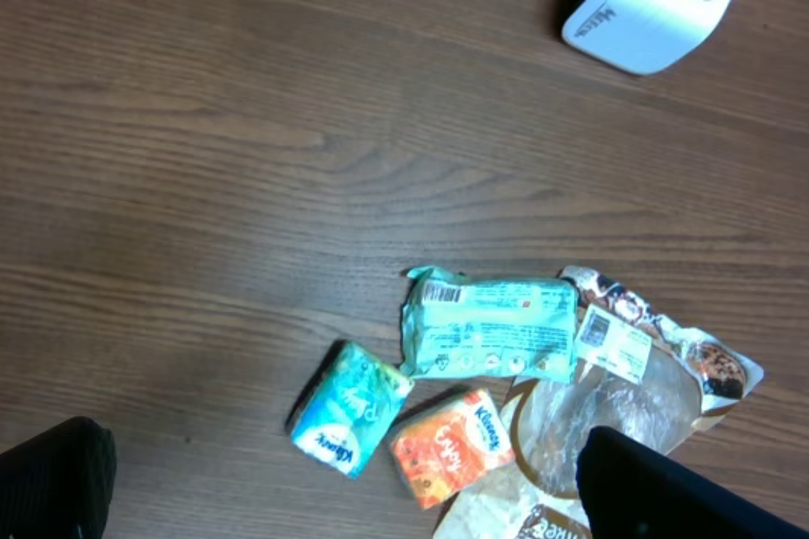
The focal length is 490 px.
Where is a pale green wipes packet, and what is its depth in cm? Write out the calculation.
Pixel: (488, 327)
Edges: (403, 321), (574, 329)
Span in the image = √((574 − 403)² + (329 − 321)²) = 171 px
Actual span ≈ 11.5 cm
Depth = focal length × actual span / span in the image = 490 × 11.5 / 171 = 33.0 cm
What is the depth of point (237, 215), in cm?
33.0
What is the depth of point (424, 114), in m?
0.355
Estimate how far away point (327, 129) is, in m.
0.343
